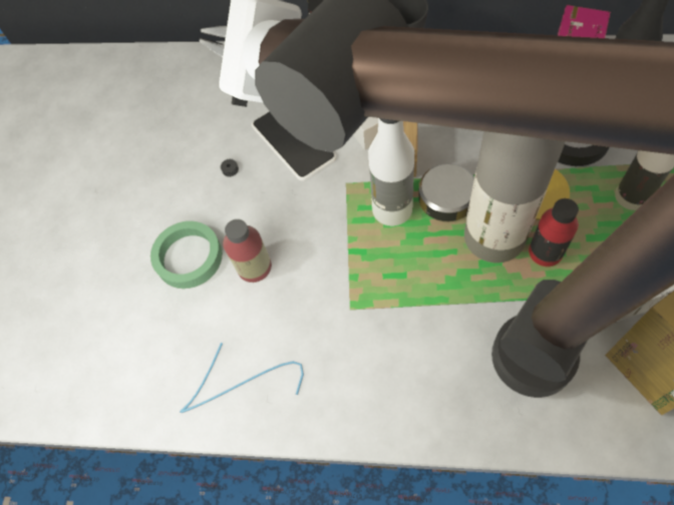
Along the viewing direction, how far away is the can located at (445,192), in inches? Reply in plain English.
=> The depth at the can located at (445,192) is 34.3 in.
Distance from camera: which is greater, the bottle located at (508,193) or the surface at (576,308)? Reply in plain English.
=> Of the bottle located at (508,193) and the surface at (576,308), the more remote from the camera is the bottle located at (508,193).
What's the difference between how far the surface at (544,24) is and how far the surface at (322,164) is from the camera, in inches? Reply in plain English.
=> Relative to the surface at (322,164), the surface at (544,24) is further back by 9.6 in.
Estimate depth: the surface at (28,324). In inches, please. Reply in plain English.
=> The z-distance from the camera to the surface at (28,324) is 34.6 in.
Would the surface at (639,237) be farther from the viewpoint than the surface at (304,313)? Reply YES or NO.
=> NO
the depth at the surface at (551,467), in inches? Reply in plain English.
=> In this image, the depth of the surface at (551,467) is roughly 28.5 in.
